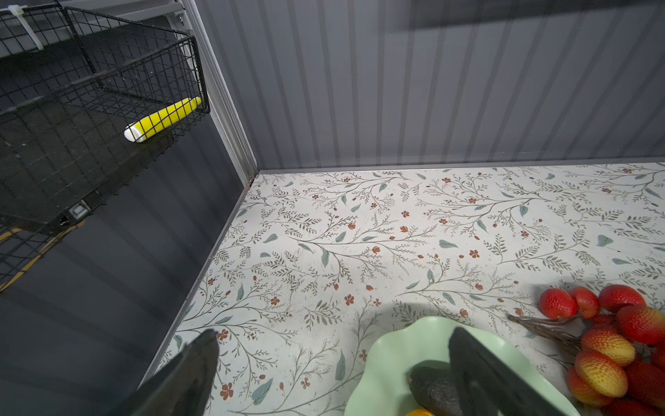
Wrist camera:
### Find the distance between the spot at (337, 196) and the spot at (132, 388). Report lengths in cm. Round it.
48 cm

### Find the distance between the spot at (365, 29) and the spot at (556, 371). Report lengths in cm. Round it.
58 cm

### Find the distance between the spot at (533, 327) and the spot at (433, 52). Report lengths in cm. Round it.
47 cm

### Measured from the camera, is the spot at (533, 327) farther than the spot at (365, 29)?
no

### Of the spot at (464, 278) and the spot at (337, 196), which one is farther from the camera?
the spot at (337, 196)

